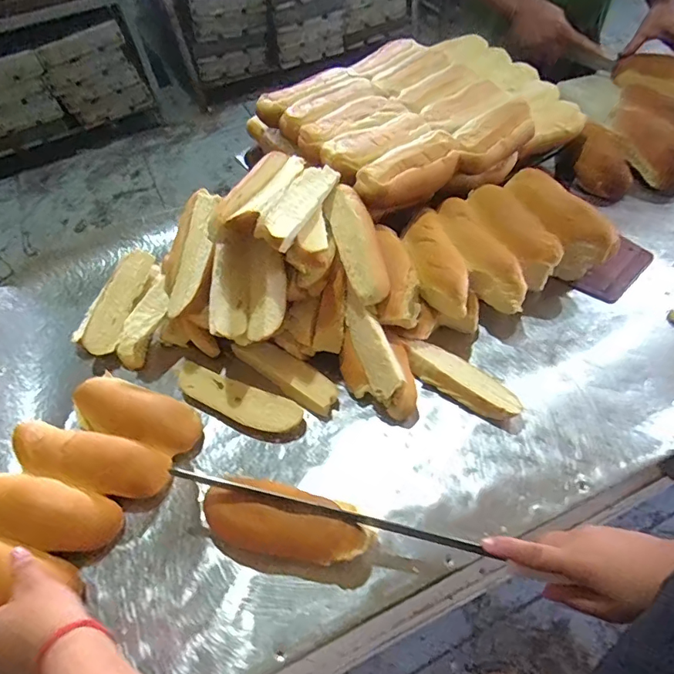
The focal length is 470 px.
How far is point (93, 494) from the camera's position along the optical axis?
46.1cm

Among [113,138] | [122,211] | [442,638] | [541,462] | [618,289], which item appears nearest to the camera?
[541,462]

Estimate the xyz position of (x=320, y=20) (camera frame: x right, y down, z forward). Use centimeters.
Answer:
(-8.4, -160.4, 239.7)

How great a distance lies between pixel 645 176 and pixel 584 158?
0.096 m

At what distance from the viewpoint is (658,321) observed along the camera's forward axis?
0.574 m

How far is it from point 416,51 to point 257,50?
2015mm

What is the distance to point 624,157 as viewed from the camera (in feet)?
2.288

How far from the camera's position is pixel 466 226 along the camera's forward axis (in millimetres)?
565

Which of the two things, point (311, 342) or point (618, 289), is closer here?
point (311, 342)

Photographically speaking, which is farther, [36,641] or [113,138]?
[113,138]

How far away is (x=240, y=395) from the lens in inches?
20.71

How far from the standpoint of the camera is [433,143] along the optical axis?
0.586m

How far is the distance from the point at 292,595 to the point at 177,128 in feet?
8.224

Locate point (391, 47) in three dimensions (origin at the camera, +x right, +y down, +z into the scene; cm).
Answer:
(8.4, -44.8, 73.2)

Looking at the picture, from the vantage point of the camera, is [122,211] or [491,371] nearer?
[491,371]

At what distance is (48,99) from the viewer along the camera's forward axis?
6.926 feet

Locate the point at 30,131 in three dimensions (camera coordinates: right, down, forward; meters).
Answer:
(-1.406, -0.943, 2.169)

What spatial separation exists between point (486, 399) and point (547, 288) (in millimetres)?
206

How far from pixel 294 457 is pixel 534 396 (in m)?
0.269

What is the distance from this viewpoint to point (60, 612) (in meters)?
0.355

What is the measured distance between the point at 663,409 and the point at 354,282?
36.0cm

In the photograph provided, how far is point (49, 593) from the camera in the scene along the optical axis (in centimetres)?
36.3

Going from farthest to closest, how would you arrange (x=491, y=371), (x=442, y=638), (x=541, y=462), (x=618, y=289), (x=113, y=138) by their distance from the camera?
1. (x=113, y=138)
2. (x=442, y=638)
3. (x=618, y=289)
4. (x=491, y=371)
5. (x=541, y=462)
